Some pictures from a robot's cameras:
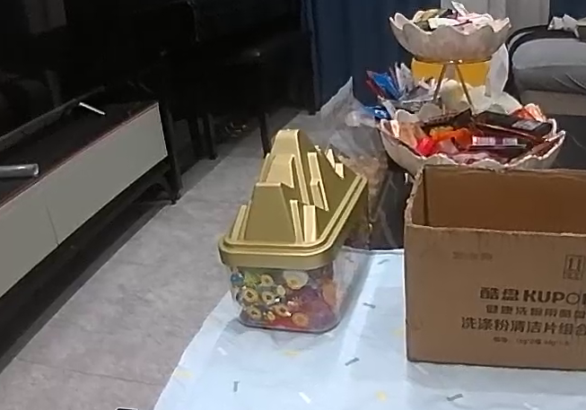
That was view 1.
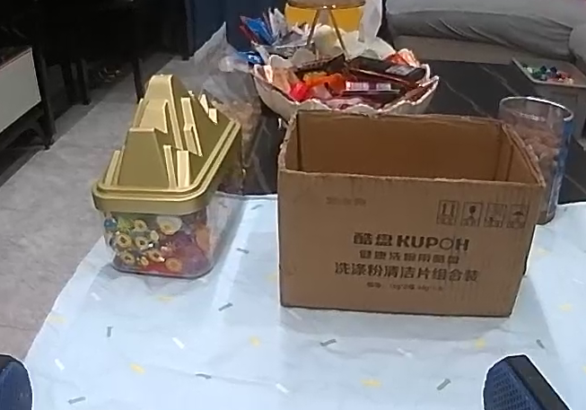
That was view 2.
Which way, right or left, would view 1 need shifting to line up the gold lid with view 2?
left

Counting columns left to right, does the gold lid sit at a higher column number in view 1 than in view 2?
yes

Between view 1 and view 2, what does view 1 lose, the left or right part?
right

